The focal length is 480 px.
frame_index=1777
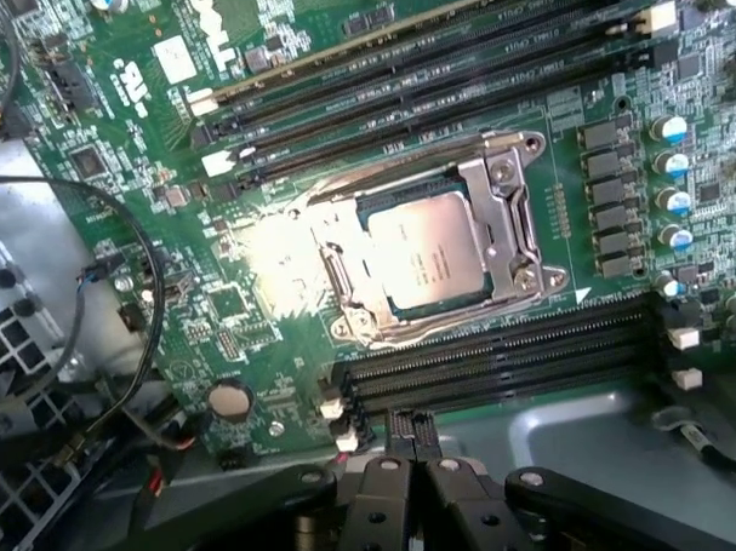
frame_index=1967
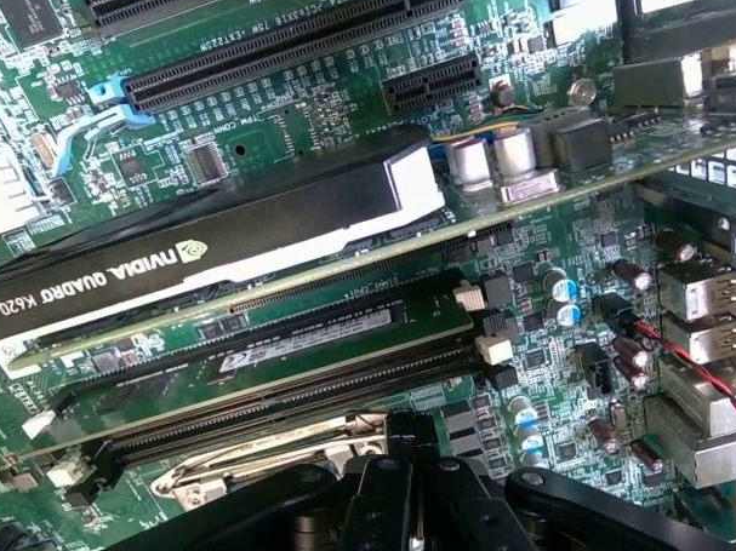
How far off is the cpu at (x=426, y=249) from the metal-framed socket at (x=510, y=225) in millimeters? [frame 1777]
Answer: 33
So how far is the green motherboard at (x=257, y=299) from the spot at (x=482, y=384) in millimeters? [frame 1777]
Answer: 109
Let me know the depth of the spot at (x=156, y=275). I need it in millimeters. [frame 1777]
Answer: 187
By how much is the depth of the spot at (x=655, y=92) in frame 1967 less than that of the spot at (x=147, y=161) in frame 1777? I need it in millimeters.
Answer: 85
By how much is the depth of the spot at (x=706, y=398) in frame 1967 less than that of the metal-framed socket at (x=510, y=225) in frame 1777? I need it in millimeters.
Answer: 34
